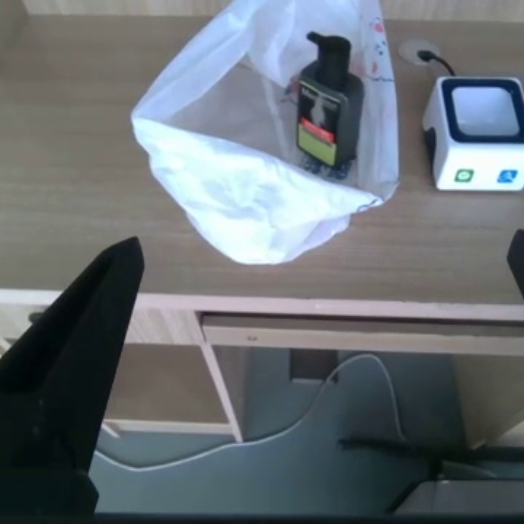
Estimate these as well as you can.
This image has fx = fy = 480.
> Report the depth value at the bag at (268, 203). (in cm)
around 39.4 cm
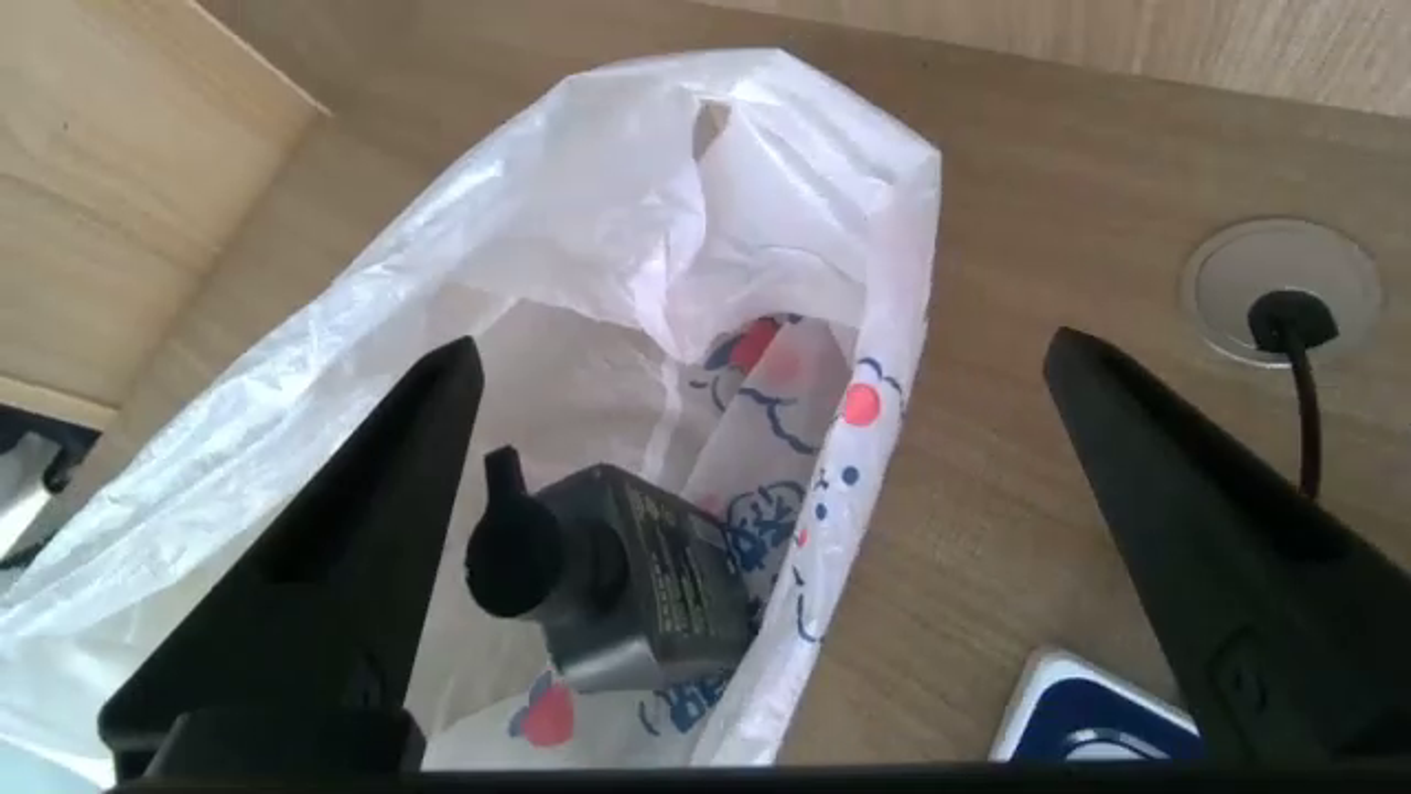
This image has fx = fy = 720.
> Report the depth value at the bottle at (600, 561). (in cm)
around 19.8 cm
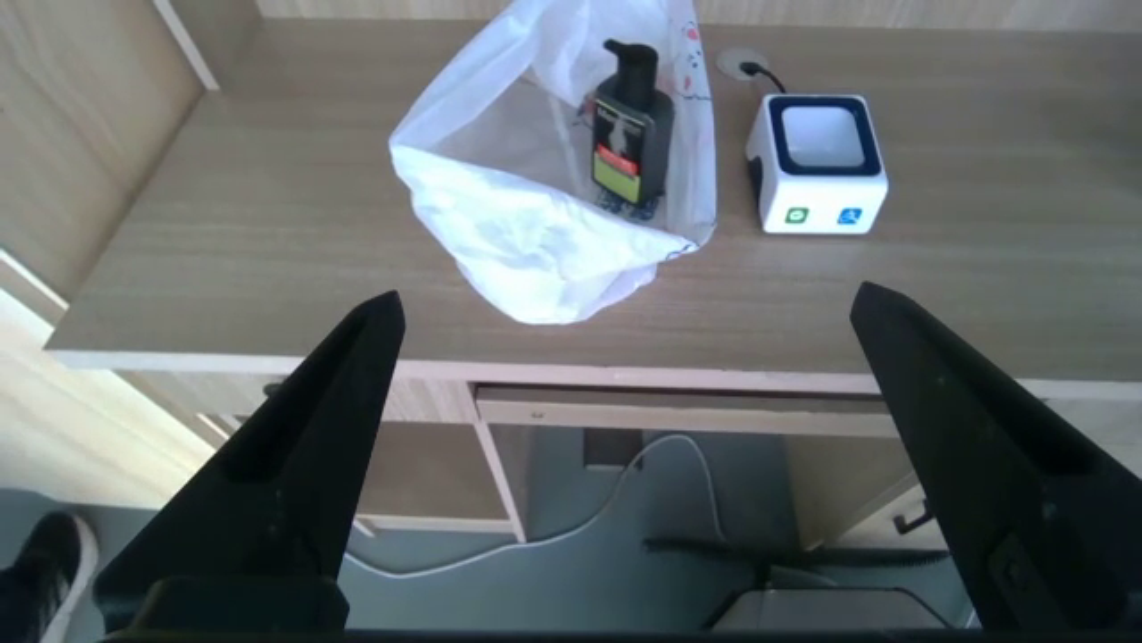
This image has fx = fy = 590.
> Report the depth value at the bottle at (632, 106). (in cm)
around 45.5 cm
